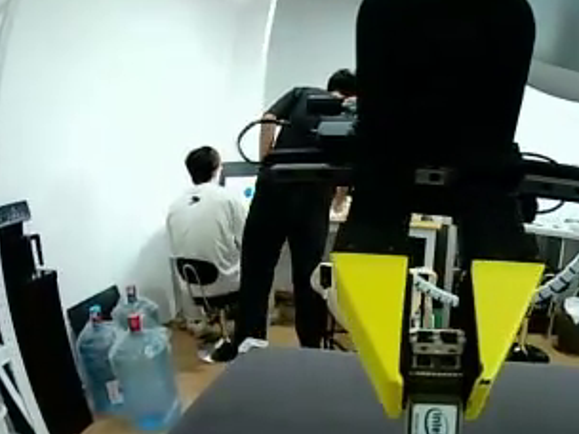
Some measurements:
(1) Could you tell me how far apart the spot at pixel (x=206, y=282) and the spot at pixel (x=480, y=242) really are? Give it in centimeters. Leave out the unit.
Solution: 211.1
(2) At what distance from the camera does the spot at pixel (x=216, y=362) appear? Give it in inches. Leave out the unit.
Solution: 86.0
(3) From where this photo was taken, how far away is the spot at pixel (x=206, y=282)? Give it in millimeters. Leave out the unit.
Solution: 2130
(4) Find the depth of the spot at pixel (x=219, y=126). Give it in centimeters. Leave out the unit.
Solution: 332.5
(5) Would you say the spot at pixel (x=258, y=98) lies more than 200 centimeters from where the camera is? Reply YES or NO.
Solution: YES
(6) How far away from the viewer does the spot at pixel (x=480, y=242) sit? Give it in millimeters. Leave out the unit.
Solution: 108
